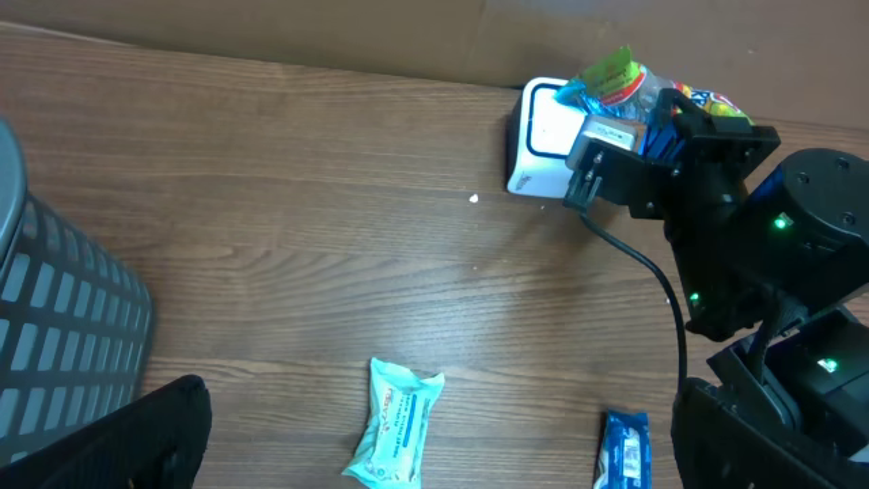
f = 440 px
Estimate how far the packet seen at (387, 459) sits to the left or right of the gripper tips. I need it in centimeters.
4.6 to the left
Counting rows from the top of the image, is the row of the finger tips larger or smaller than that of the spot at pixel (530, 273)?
larger
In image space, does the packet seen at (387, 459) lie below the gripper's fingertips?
yes
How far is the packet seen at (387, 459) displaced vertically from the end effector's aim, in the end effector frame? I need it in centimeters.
29.6 down
